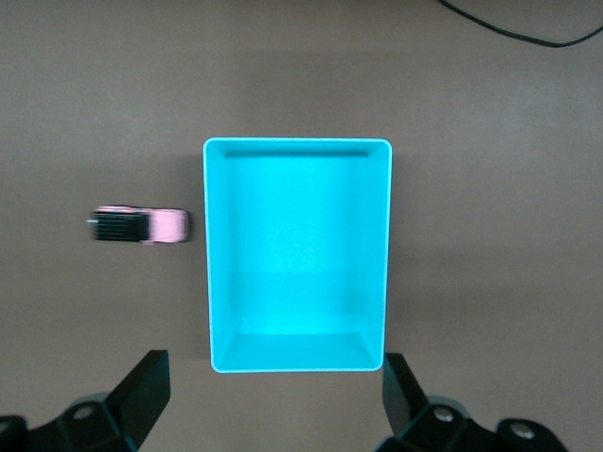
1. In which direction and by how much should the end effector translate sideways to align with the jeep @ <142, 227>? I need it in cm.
Roughly 21.8cm left.
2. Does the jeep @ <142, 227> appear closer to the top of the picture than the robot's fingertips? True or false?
True.
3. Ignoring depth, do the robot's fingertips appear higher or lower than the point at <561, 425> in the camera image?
The robot's fingertips are higher in the camera image.
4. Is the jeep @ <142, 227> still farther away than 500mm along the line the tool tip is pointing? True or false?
false
